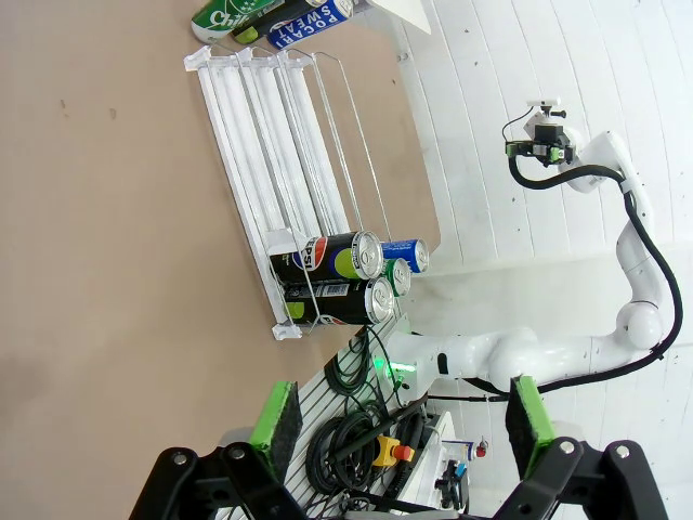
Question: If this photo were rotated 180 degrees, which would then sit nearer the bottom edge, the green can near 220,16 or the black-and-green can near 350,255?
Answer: the green can

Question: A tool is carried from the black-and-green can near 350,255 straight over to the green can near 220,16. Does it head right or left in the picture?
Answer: left

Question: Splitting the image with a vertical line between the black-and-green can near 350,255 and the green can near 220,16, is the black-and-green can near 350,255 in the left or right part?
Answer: right

